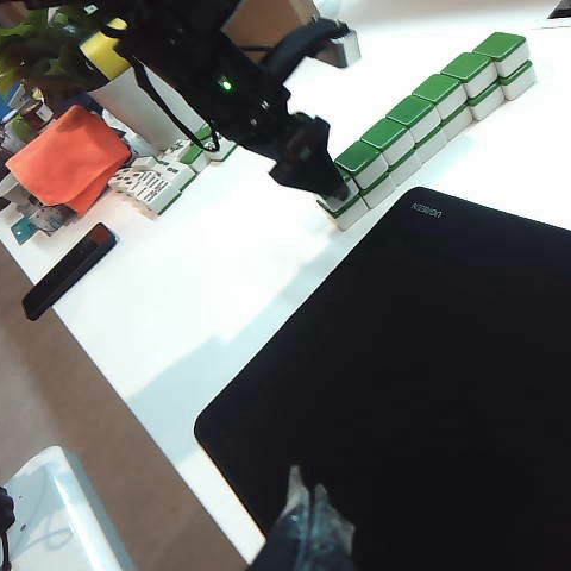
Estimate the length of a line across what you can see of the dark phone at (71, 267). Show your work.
Real span ≈ 15.5 cm
Endpoints: (25, 312), (110, 230)
Apparent span = √((110 - 25)² + (312 - 230)²) = 118 px
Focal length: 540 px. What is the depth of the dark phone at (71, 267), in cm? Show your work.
Distance from the camera = focal length × real span / apparent span = 540 × 15.5 / 118 = 70.9 cm
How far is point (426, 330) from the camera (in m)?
0.383
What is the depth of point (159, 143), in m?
0.854
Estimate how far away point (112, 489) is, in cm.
155.7
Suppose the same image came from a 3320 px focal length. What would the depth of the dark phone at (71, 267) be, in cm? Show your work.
Distance from the camera = focal length × real span / apparent span = 3320 × 15.5 / 118 = 436.1 cm
